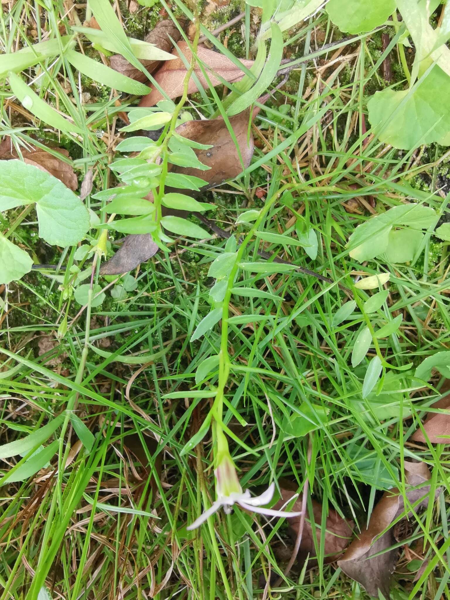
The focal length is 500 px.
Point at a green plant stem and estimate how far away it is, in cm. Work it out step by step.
Location: (173, 126)
Edge pixels: (157, 234), (197, 14)
Span in the image = √((197 − 157)² + (234 − 14)²) = 224 px
True span ≈ 4.2 cm
Depth = focal length × true span ÷ span in the image = 500 × 4.2 ÷ 224 = 9.4 cm
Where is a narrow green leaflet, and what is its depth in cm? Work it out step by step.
Location: (134, 45)
Edge pixels: (72, 28), (175, 57)
Span in the image = √((175 − 72)² + (57 − 28)²) = 107 px
True span ≈ 2.4 cm
Depth = focal length × true span ÷ span in the image = 500 × 2.4 ÷ 107 = 11.2 cm
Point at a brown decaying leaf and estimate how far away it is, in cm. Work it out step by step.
Location: (213, 177)
Edge pixels: (112, 274), (249, 112)
Span in the image = √((249 − 112)² + (274 − 112)²) = 212 px
True span ≈ 4.9 cm
Depth = focal length × true span ÷ span in the image = 500 × 4.9 ÷ 212 = 11.6 cm
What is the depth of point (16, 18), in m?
0.116
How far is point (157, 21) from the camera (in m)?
0.119
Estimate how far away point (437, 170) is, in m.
0.127
